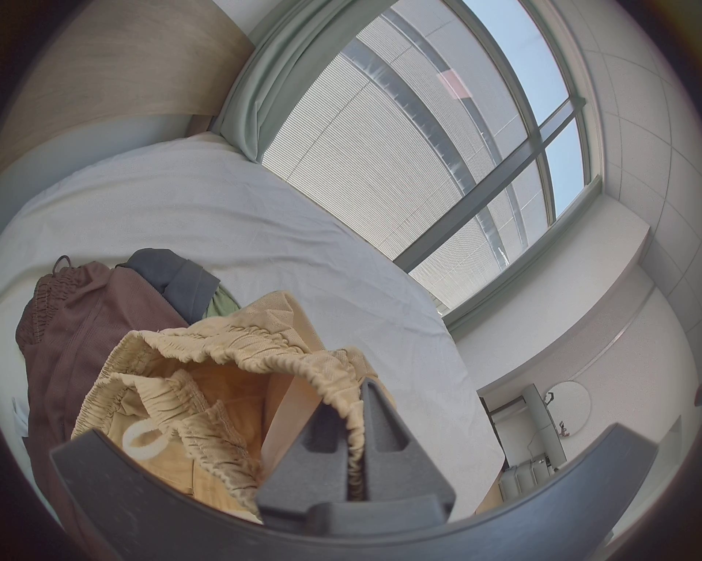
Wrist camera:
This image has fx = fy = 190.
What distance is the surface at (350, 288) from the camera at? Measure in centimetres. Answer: 67.5 centimetres
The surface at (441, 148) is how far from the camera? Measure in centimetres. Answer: 101.7 centimetres
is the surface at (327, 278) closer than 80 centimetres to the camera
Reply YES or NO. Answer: YES
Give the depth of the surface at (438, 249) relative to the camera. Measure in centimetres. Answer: 145.1 centimetres
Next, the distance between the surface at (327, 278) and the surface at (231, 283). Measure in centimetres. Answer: 32.1 centimetres
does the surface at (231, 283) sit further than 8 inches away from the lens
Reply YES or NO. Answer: YES
